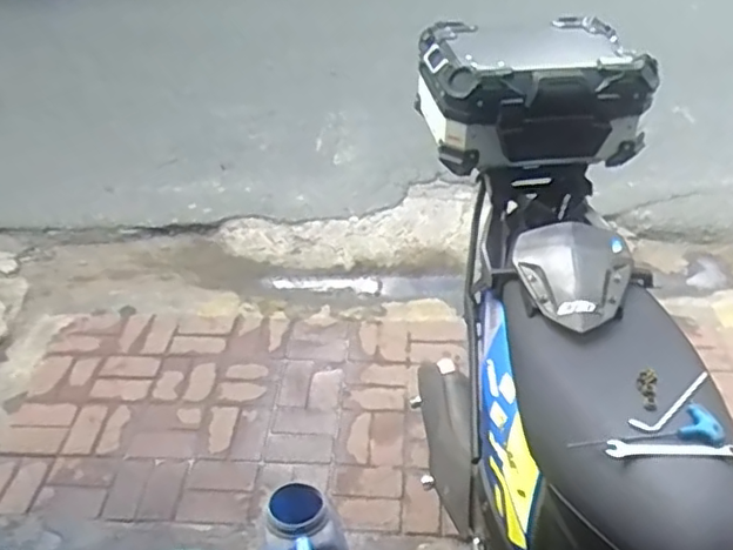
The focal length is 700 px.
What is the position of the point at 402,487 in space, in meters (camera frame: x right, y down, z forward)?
(0.098, 0.581, 1.907)

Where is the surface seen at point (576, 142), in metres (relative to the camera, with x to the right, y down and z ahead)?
(0.405, -0.255, 1.342)

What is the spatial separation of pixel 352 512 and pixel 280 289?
1.07m

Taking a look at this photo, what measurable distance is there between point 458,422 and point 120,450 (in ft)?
3.56

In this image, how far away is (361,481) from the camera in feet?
6.40

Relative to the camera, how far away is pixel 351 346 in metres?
2.38

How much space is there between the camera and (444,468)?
1538 millimetres

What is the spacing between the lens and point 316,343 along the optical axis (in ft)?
7.83

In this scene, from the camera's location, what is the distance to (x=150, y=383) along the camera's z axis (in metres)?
2.32

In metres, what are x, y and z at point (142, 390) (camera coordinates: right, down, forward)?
(-0.739, 0.382, 2.298)

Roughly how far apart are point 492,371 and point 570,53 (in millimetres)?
789

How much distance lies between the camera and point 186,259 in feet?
9.43

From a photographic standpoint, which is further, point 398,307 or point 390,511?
point 398,307

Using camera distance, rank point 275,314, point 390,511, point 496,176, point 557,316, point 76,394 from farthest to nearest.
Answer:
point 275,314
point 76,394
point 390,511
point 496,176
point 557,316

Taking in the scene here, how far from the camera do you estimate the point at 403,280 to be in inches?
107.98

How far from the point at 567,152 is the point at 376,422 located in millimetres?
1090

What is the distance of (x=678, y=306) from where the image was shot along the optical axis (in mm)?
2445

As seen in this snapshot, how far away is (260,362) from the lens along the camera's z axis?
235.9cm

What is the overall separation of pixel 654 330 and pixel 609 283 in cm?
10.8

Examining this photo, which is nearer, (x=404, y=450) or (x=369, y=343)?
(x=404, y=450)

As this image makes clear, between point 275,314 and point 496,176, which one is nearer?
point 496,176

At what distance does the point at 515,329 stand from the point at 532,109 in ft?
1.32

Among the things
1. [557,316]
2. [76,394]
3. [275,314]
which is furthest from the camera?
[275,314]
